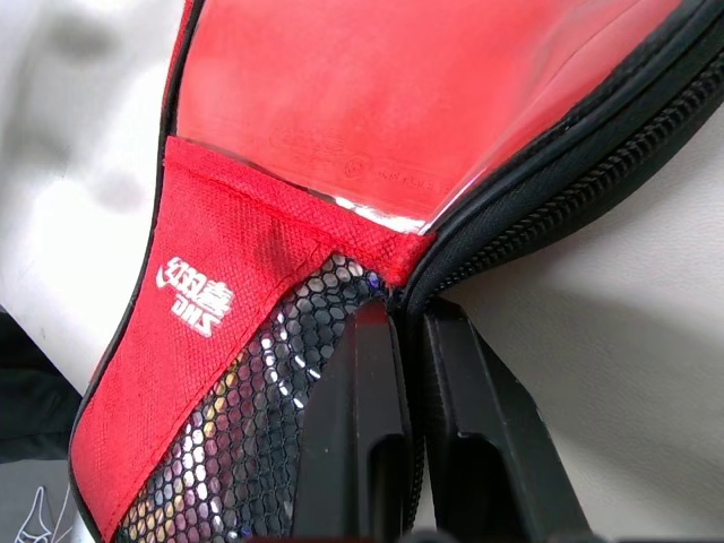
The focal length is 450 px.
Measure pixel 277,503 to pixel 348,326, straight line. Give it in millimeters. 53 mm
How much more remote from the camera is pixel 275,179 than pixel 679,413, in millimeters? 34 mm
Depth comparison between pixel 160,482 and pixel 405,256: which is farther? Pixel 160,482
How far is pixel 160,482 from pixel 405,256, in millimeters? 105 mm
